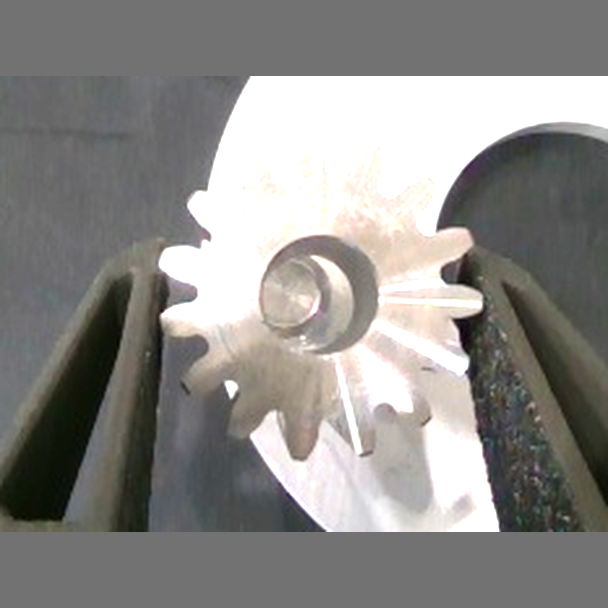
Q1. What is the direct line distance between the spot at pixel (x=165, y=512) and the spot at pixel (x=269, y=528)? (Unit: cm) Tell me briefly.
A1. ~2.1 centimetres

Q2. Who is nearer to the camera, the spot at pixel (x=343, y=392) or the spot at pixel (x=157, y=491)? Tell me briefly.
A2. The spot at pixel (x=343, y=392) is the nearer one.

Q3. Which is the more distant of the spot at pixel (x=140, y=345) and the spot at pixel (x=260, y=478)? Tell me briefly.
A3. Farther: the spot at pixel (x=260, y=478)

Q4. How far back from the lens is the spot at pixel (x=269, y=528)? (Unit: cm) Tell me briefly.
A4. It's roughly 16.7 centimetres from the lens.

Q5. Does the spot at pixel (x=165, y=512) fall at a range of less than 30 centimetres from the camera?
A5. Yes.

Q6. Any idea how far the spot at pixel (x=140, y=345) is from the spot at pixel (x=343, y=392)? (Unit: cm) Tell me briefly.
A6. roughly 2.7 centimetres

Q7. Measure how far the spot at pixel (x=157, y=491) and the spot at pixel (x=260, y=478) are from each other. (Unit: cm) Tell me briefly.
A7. Best guess: 2.0 centimetres.

